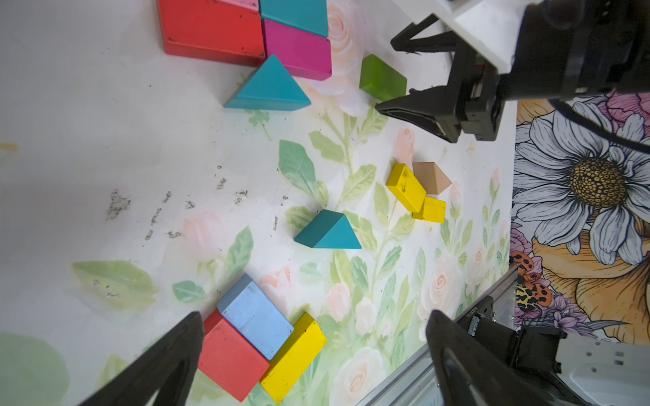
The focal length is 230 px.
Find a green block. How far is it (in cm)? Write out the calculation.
Pixel: (381, 76)
Edges: (370, 95), (391, 67)
Apparent size = sqrt((391 - 370)^2 + (95 - 67)^2) = 35 px
Real size: about 3.7 cm
Depth = focal length * real size / apparent size = 230 * 3.7 / 35 = 24.3 cm
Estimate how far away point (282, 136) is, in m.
0.190
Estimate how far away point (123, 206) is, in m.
0.133
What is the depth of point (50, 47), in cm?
11.3
